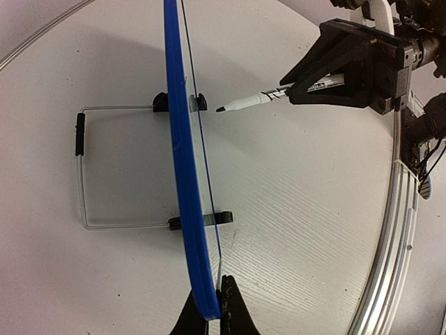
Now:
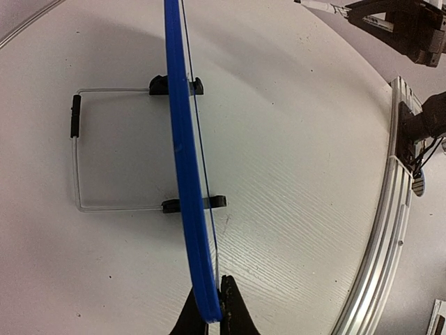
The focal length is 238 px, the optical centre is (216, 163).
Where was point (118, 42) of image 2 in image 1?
[119, 59]
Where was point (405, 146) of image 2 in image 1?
[410, 149]
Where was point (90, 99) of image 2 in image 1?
[95, 117]
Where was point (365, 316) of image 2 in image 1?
[377, 323]
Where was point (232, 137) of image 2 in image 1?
[236, 151]
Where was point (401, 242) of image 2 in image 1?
[409, 246]
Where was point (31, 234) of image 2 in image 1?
[38, 253]
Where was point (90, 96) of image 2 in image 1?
[95, 114]
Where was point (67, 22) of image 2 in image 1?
[68, 41]
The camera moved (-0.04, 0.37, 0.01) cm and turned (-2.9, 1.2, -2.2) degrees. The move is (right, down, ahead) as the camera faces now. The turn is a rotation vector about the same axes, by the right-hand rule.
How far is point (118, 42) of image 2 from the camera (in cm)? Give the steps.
Match in image 1: (119, 59)
Lens distortion: too large to triangulate
Estimated depth ~ 31.3 cm
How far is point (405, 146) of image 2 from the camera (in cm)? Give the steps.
Match in image 1: (410, 149)
Lens distortion: too large to triangulate
Estimated depth ~ 42.7 cm
